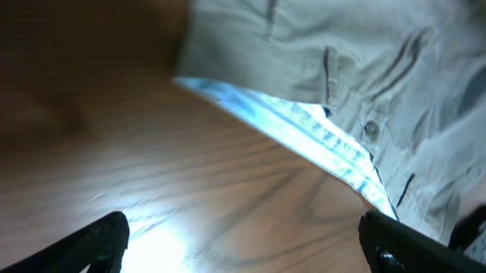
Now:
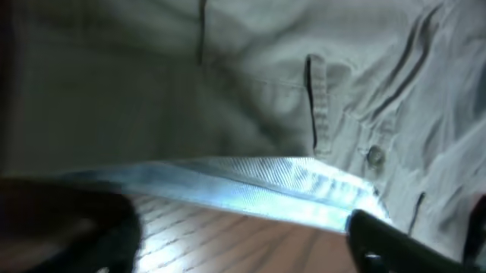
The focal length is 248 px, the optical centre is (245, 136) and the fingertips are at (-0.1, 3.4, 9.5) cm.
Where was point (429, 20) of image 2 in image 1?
[420, 37]
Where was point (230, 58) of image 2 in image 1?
[281, 40]
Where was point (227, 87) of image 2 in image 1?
[277, 57]
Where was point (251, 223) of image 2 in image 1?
[278, 152]
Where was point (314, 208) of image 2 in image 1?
[324, 153]
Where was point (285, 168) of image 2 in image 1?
[307, 117]
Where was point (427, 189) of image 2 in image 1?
[417, 171]
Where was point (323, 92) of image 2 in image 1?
[334, 69]
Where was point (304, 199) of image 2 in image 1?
[318, 143]
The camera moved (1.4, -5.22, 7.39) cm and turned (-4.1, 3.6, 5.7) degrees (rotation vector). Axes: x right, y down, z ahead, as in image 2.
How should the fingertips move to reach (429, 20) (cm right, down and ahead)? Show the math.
Same point in image 1: (420, 37)
Lens distortion: small
Corrected for the turn = (420, 37) rotated by (4.1, -3.6, -5.7) degrees = (392, 4)
Parallax in x = 392 - 429 = -37 px
Pixels from centre = 392 - 245 = 147 px
Depth = (focal length × move right - pixels from centre × move ahead) / parallax = (248 × 1.4 - 147 × 7.39) / (-37) = (347.2 - 1086.33) / (-37) = -739.13 / (-37) = 20.0 cm
Right of the camera ≈ 15.1 cm
Down from the camera ≈ -9.6 cm
Offset = (right, down, depth) - fingertips = (15.1, -9.6, 20.0) - (-0.1, 3.4, 9.5) = (15.2, -13.0, 10.5) cm
Would the fingertips close on that exact spot? no
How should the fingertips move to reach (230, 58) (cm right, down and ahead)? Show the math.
Same point in image 1: (281, 40)
Lens distortion: small
Corrected for the turn = (281, 40) rotated by (4.1, -3.6, -5.7) degrees = (255, 17)
Parallax in y = 17 - 58 = -41 px
Pixels from centre = 17 - 136 = -119 px
Depth = (focal length × move down - pixels from centre × move ahead) / parallax = (248 × (-5.22) - (-119) × 7.39) / (-41) = (-1294.56 - (-879.41)) / (-41) = -415.15 / (-41) = 10.1 cm
Right of the camera = (x - centre x) × depth / focal length = (230 - 245) × 10.1 / 248 = -0.6 cm
Down from the camera = (y - centre y) × depth / focal length = (58 - 136) × 10.1 / 248 = -3.2 cm
Offset = (right, down, depth) - fingertips = (-0.6, -3.2, 10.1) - (-0.1, 3.4, 9.5) = (-0.5, -6.6, 0.6) cm
Would the fingertips close on that exact spot? no
